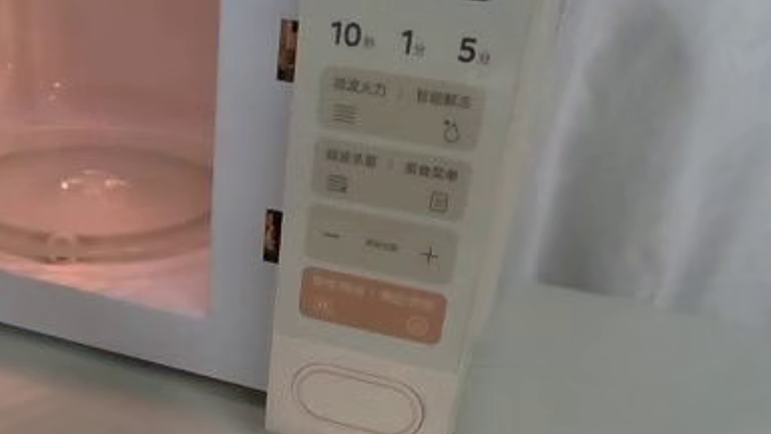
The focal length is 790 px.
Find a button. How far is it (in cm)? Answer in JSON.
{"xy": [364, 402], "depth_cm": 33.9}
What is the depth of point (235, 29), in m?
0.289
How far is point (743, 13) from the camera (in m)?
0.529
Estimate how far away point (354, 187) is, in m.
0.299
